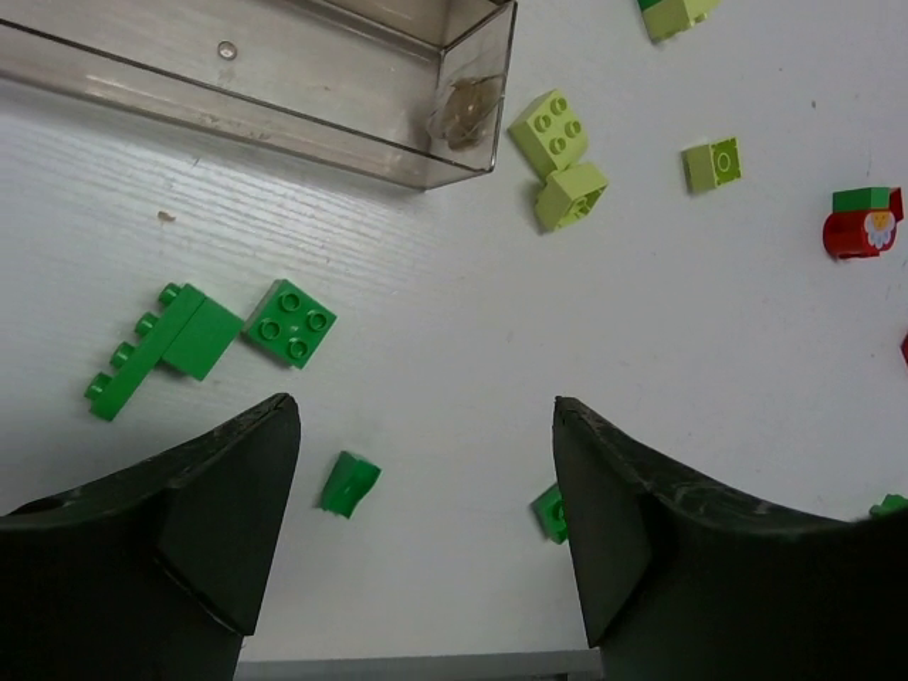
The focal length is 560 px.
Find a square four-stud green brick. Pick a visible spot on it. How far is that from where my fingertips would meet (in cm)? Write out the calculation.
Where the fingertips would meet: at (423, 408), depth ≈ 14.9 cm
Square four-stud green brick: at (291, 321), depth ≈ 26.3 cm
Ahead = object depth - fingertip depth = 26.3 - 14.9 = 11.4 cm
Right of the fingertips ≈ -6.6 cm
Down from the fingertips ≈ -2.8 cm
Straight-line distance = √(ahead² + right² + down²) = √(11.4² + (-6.6)² + (-2.8)²) = 13.5 cm
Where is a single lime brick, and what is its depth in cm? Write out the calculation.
Pixel: (712, 162)
Edges: (685, 173), (739, 159)
Span in pixels = √((739 - 685)² + (173 - 159)²) = 56 px
Physical span ≈ 4.0 cm
Depth = focal length × physical span / span in pixels = 560 × 4.0 / 56 = 40.0 cm
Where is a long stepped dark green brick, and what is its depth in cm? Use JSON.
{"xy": [149, 348], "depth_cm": 22.4}
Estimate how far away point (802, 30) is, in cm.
46.5
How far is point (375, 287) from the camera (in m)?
0.302
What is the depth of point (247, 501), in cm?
11.2
